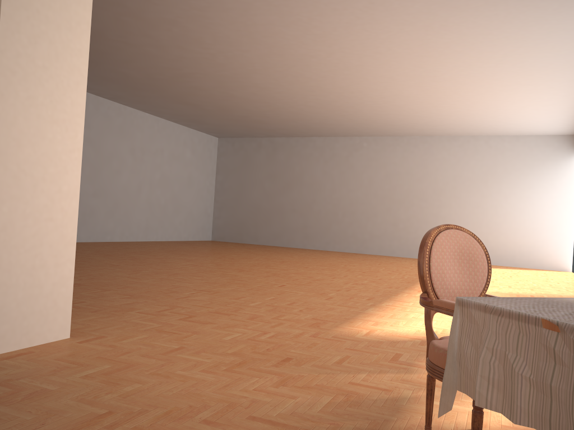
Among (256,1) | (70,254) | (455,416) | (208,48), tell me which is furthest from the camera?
(208,48)

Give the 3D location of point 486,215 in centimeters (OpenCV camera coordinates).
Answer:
(616, -18, 1537)

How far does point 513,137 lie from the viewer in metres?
15.1

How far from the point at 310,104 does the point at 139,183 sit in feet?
19.7

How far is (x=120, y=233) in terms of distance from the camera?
14.7m

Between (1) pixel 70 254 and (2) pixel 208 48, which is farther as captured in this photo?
(2) pixel 208 48

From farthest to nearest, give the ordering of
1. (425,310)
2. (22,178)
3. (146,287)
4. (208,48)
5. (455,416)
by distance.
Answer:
(208,48) > (146,287) > (22,178) > (455,416) > (425,310)

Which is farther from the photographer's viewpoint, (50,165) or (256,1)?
(256,1)

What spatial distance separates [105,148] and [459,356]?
542 inches

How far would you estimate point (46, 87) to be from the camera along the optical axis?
10.2ft

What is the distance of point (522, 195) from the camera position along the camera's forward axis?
1499 cm

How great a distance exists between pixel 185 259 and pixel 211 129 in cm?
837

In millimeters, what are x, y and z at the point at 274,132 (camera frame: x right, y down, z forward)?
(-439, -3091, 17315)

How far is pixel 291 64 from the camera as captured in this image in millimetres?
9743

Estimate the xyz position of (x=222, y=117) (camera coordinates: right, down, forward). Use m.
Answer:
(-1.99, -3.20, 15.39)

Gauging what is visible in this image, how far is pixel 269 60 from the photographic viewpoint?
31.6 feet

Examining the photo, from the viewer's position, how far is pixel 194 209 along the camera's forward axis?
1810 centimetres

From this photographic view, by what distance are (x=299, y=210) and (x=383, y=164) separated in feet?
11.1

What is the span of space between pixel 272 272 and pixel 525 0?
5.50m

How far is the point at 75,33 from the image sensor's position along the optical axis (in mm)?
3305

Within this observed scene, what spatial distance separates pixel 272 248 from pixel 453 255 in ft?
47.4

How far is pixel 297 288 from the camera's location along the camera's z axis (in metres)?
6.83

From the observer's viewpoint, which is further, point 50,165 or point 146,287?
point 146,287
